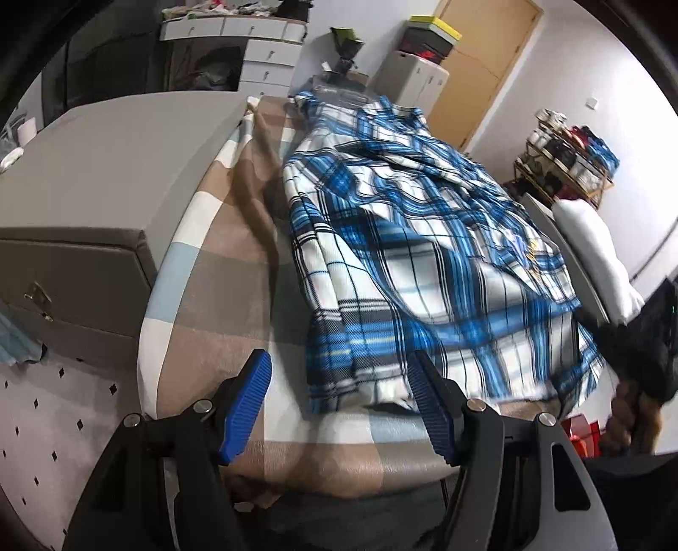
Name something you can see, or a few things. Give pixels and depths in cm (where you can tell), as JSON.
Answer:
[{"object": "grey padded bench", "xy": [97, 177]}, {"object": "blue-and-white plaid shirt", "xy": [415, 237], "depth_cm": 16.6}, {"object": "white pillow", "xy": [593, 250]}, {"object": "wooden door", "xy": [478, 64]}]

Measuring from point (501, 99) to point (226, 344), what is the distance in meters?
2.163

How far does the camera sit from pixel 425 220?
0.232 metres

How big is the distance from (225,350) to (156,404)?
0.044 metres

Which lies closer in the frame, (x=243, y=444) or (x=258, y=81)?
(x=243, y=444)

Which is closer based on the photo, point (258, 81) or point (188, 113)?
point (188, 113)

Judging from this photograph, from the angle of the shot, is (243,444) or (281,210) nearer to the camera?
(243,444)

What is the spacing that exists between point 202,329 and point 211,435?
0.067 metres

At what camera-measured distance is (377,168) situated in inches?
10.68

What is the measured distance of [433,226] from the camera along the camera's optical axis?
228 millimetres

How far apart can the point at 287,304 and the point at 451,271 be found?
11.0 cm

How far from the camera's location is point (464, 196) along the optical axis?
1.003 feet

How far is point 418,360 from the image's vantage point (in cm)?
10.0

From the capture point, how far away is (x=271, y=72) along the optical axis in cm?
94.7

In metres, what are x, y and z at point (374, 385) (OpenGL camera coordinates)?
(0.016, -0.045, -0.112)

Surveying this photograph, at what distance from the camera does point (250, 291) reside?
0.139 meters

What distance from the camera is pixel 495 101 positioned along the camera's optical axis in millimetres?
1281

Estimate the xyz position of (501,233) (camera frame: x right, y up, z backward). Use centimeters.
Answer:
(21.0, 6.9, -28.7)
